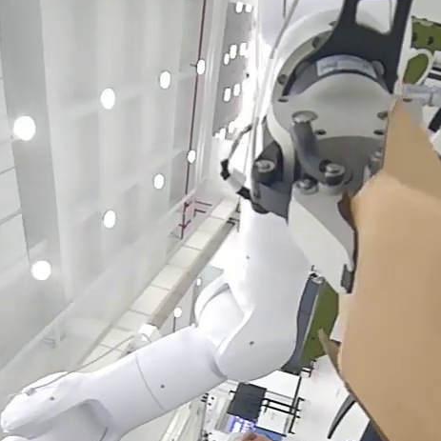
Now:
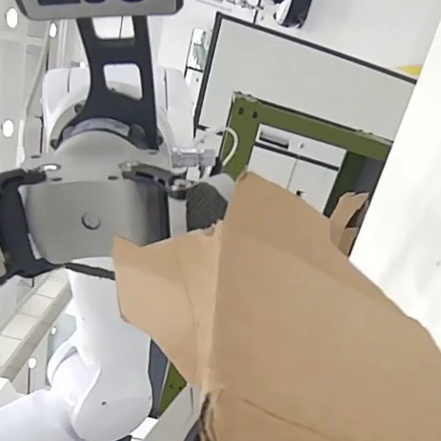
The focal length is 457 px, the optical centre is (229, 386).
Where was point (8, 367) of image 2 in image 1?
[156, 315]
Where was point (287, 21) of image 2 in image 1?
out of view
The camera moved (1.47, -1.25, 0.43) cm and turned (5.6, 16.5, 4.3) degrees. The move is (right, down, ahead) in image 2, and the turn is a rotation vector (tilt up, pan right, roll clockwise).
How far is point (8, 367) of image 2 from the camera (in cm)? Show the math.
Match in image 1: (156, 315)
Lens distortion: small
Without the rotation = (156, 315) rotated by (-5.6, -16.5, -4.3) degrees = (8, 367)
Disparity in x = 8 - 8 = 0 px, too small to triangulate
Estimated depth ~ 611.6 cm
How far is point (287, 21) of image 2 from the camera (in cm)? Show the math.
Match in image 1: out of view, so can't triangulate
Estimated depth ~ 426.7 cm
